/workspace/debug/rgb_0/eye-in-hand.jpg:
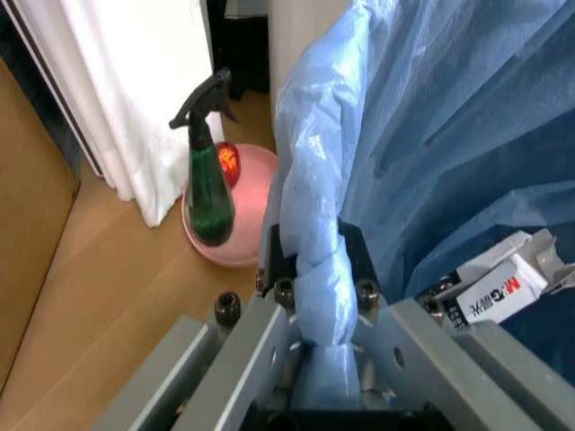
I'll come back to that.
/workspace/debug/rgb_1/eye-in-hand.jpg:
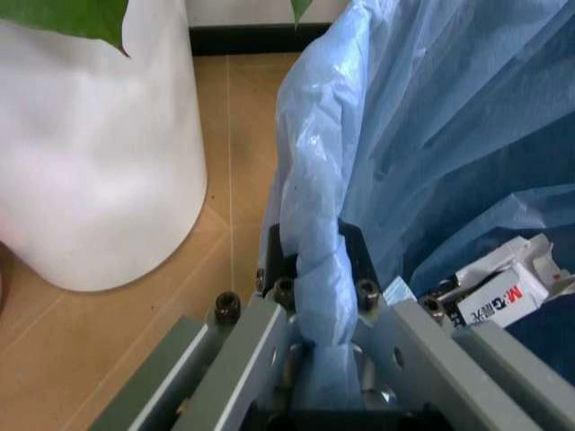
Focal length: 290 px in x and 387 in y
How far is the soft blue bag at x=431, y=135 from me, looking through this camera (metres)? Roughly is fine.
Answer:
0.18 meters
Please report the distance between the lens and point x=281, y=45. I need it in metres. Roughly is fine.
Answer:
0.82 meters
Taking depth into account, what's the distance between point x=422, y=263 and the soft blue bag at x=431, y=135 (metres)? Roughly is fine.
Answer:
0.09 meters
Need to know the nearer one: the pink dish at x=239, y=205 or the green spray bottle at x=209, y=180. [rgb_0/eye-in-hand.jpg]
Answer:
The green spray bottle
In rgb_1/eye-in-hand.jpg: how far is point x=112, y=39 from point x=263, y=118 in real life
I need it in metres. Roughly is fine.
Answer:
0.52 meters
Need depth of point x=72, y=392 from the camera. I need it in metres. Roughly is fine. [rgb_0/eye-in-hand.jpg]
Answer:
0.41 meters
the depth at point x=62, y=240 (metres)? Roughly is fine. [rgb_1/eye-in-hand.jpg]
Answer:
0.39 meters
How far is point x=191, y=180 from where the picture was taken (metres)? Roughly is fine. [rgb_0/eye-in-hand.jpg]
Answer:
0.44 meters
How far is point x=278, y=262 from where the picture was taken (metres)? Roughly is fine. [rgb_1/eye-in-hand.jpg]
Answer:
0.11 meters
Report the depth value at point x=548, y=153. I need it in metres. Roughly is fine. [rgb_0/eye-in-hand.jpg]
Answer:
0.17 meters
